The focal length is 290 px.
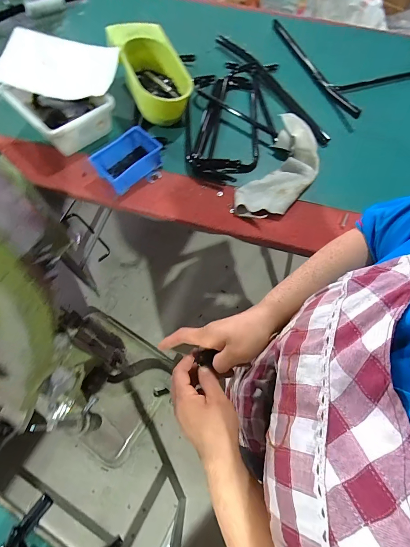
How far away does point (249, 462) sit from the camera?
0.409 m

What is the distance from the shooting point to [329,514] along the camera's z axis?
0.192m

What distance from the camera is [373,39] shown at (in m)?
0.968

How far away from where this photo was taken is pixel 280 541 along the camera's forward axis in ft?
0.777

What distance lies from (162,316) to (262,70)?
113.0 centimetres

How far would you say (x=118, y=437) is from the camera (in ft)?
4.035

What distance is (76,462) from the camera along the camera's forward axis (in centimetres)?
121.3

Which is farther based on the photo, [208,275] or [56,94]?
[208,275]

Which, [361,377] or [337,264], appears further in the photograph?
[337,264]

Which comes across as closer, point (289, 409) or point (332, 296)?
point (289, 409)

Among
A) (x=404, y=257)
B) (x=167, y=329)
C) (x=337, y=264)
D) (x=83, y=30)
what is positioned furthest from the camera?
(x=167, y=329)

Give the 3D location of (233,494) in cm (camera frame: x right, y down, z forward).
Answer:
(2.9, 22.4, 29.4)

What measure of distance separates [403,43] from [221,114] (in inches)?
28.20

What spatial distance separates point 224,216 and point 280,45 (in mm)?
704

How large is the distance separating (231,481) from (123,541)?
1201 millimetres

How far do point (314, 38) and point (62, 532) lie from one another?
6.548ft

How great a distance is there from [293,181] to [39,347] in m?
0.661

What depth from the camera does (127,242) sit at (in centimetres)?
169.8

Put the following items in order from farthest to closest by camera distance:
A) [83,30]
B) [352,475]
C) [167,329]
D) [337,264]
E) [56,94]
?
[167,329]
[83,30]
[56,94]
[337,264]
[352,475]

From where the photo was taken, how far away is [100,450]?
1211 millimetres

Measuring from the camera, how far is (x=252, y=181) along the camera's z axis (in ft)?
2.312

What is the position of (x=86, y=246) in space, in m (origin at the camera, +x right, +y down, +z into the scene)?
(-0.642, -0.144, 1.573)

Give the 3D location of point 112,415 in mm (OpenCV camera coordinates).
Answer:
(-380, 586, 1192)
